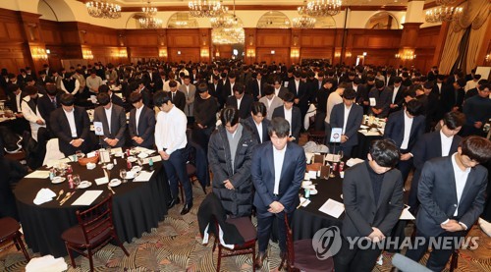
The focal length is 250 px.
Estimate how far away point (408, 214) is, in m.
2.84
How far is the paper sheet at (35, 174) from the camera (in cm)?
366.6
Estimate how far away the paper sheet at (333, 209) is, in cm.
287.7
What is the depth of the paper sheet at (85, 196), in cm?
313.7
